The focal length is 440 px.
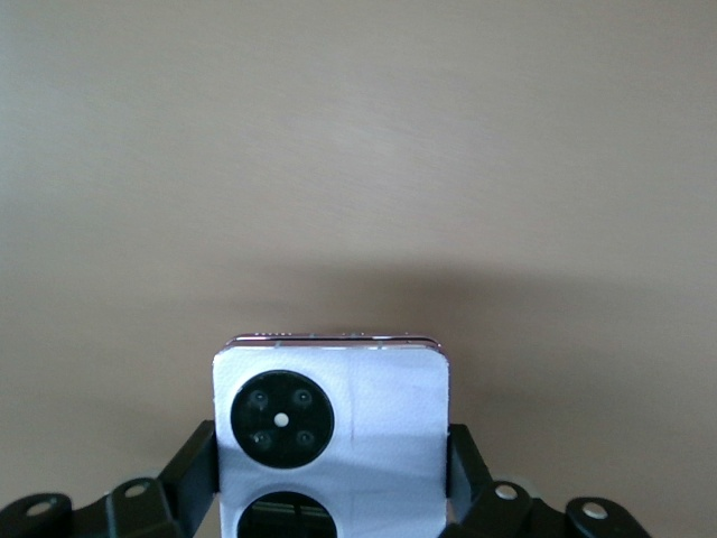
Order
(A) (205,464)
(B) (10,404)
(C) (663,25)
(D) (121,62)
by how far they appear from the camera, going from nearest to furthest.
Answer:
(A) (205,464), (C) (663,25), (D) (121,62), (B) (10,404)

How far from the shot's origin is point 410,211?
0.671 ft

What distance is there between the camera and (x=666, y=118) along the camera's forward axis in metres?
0.19

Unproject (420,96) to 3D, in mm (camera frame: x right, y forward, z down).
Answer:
(27, 197, -81)

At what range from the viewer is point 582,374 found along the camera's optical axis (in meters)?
0.21

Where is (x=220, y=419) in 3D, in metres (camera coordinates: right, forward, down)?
(-0.044, 0.133, 0.045)

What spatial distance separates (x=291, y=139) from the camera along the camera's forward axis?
0.21 meters

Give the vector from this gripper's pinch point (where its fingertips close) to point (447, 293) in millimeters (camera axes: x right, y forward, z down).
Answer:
(51, 44, -53)

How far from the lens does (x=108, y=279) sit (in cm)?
22.5

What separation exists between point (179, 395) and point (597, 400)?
21.1 centimetres

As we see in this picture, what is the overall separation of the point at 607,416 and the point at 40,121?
0.32 m

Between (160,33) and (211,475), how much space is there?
198 millimetres

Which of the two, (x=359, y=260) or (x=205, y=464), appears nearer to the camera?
(x=205, y=464)

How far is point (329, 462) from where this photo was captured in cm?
13.4

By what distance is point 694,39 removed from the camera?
183mm

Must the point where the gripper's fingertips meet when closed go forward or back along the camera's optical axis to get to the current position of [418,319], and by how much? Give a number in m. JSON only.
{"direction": "forward", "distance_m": 0.047}

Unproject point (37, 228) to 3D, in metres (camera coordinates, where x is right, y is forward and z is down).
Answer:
(-0.170, 0.225, -0.024)

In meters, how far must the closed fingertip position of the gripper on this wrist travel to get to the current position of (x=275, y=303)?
0.08

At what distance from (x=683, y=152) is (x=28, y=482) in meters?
0.38

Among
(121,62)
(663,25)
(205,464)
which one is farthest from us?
(121,62)

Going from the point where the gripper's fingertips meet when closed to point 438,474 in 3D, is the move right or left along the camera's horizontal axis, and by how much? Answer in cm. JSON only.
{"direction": "right", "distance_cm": 3.4}

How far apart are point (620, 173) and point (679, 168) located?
0.03 meters

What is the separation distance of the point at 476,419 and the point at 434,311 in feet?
0.19

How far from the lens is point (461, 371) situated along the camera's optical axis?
0.696 ft

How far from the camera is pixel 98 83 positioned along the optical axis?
212mm

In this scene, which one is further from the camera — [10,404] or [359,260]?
[10,404]

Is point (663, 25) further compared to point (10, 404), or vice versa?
point (10, 404)
